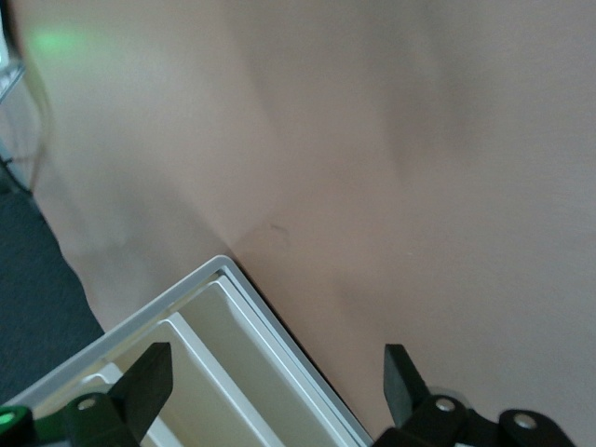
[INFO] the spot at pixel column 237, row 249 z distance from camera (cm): 38.2
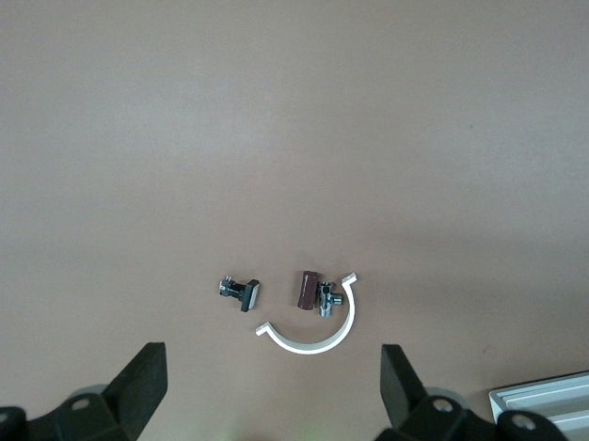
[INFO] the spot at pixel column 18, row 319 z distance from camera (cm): 67.1
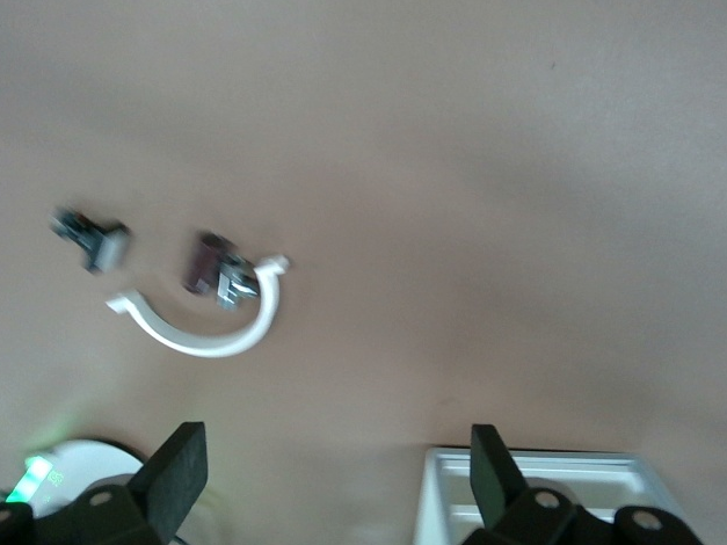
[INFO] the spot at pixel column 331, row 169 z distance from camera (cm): 42.9
